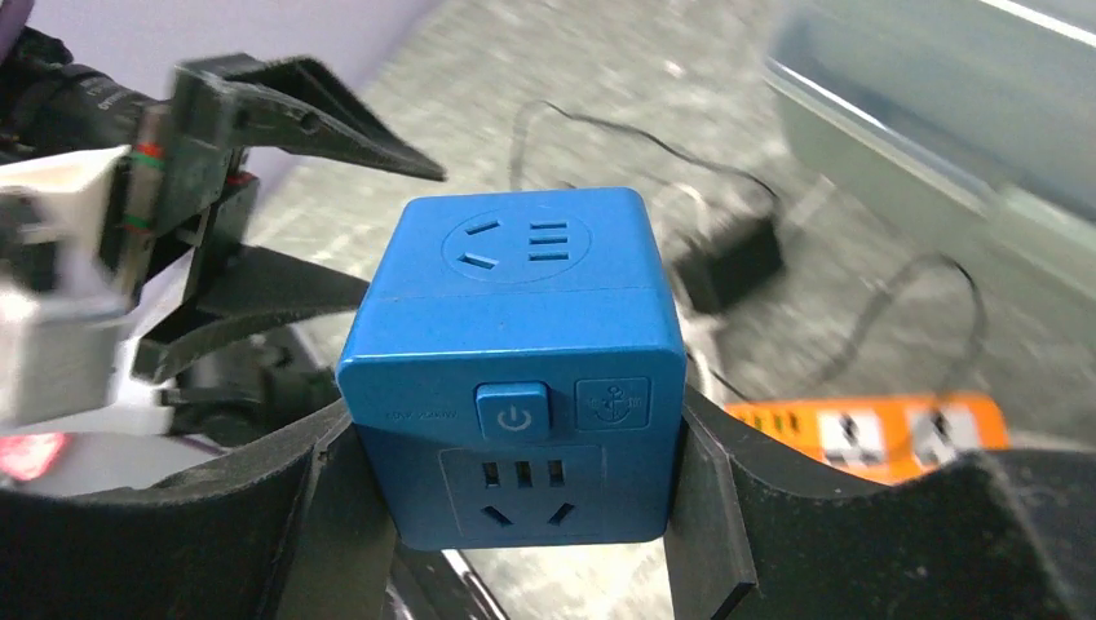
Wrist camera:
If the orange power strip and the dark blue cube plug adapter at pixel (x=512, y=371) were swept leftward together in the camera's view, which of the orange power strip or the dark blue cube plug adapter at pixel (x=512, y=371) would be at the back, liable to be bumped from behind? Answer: the orange power strip
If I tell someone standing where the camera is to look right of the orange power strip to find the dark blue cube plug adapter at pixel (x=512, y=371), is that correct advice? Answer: no
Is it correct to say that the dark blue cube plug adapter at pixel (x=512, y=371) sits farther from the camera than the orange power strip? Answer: no
